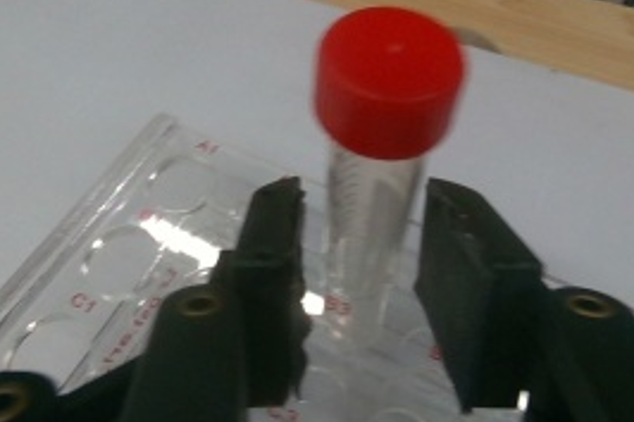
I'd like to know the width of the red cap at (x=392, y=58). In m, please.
0.019
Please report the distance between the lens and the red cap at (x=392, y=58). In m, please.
0.069
